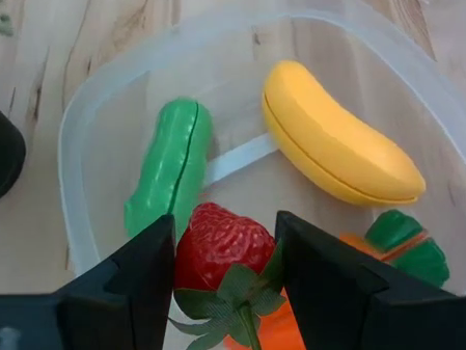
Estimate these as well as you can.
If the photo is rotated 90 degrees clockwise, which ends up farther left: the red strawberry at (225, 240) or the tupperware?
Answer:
The red strawberry.
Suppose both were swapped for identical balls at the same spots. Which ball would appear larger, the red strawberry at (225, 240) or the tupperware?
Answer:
The red strawberry.
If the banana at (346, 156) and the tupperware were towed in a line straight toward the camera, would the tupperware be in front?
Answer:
No.
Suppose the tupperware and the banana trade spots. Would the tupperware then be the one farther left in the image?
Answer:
No.
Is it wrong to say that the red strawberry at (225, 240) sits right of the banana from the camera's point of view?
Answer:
Yes.
